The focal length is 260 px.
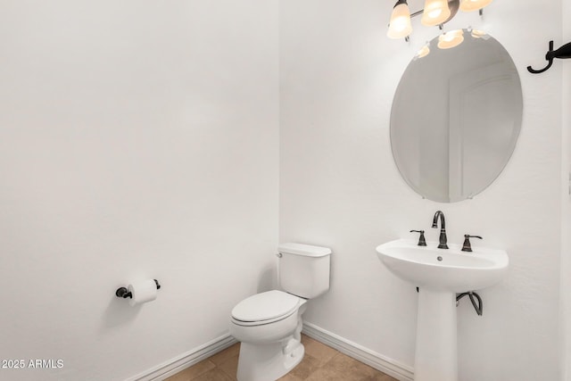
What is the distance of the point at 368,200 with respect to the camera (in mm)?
1656

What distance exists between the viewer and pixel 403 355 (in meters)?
1.51

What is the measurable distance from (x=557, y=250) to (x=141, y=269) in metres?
1.97

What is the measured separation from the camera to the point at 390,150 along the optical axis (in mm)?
1565

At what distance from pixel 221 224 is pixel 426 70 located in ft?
5.06

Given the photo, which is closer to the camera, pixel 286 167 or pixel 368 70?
pixel 368 70

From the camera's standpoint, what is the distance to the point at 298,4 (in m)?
2.03

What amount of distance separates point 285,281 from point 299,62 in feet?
5.37

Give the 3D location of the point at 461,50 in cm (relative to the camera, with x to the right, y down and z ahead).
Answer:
(88, -70, 132)

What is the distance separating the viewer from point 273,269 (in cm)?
217

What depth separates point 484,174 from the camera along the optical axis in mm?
1268

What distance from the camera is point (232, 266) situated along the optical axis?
1885 mm

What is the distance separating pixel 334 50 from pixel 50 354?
2296mm

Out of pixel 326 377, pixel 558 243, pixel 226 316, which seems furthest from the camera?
pixel 226 316

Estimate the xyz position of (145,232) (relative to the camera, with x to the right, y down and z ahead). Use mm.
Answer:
(-782, 235, 1481)

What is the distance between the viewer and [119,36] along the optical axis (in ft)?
4.54

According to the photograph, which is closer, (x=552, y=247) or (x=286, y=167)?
(x=552, y=247)

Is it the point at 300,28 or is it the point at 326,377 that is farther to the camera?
the point at 300,28

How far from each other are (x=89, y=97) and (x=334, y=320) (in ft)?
6.44

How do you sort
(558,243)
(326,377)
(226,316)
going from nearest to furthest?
(558,243) → (326,377) → (226,316)

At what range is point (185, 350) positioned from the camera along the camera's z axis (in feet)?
5.38

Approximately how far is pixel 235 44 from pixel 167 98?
0.69m

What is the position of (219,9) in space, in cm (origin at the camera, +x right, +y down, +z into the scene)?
(-45, -124, 180)
